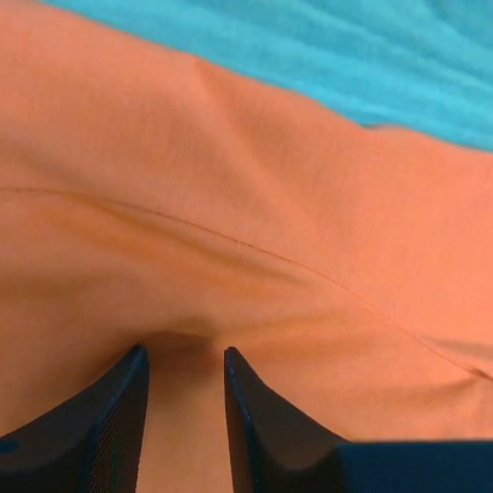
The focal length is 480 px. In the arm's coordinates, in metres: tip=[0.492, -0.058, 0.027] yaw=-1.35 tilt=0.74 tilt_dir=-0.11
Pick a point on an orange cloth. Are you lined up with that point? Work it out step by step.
Orange cloth: at (49, 191)
Going straight down, the gripper lands at: (175, 349)
Error right in the picture ≈ -0.037 m
Error up in the picture ≈ 0.051 m
Picture right, in the arm's axes = (cos(yaw), sin(yaw)) = (cos(-1.35), sin(-1.35)) = (0.219, -0.976)
Picture up, in the arm's axes = (-sin(yaw), cos(yaw)) = (0.976, 0.219)
Move = error right · picture right + error up · picture up = -0.037 · (0.219, -0.976) + 0.051 · (0.976, 0.219) = (0.042, 0.047) m
Target = tip + move = (0.492, -0.058) + (0.042, 0.047) = (0.534, -0.011) m
Distance to move = √(0.042² + 0.047²) = 0.063 m
Lined up (within 0.02 m)? 0.063 ≥ 0.02, so no
